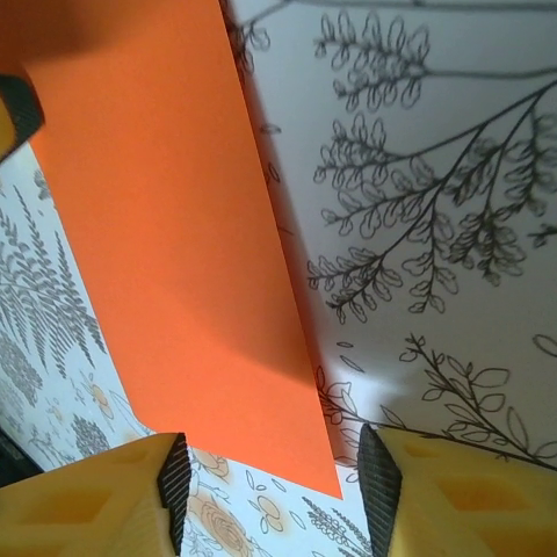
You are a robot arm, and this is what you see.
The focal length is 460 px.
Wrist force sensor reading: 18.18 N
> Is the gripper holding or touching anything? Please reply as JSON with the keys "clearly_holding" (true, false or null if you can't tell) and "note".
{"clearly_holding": null, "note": "The gripper fingers are open around the end of a flat orange sheet, but it isn't clear whether they touch it."}
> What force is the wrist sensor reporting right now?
The wrist force sensor is reading 18.18 N.
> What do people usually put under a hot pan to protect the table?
A trivet or heatproof mat
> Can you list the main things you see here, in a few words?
Orange sheet, plant-patterned surface, yellow-and-black gripper fingers
> Under 0.089 meters from my fingertips to the paper near (161, 232)?
yes
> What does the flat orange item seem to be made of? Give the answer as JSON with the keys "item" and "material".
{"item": "flat orange sheet", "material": "paper or thin card"}
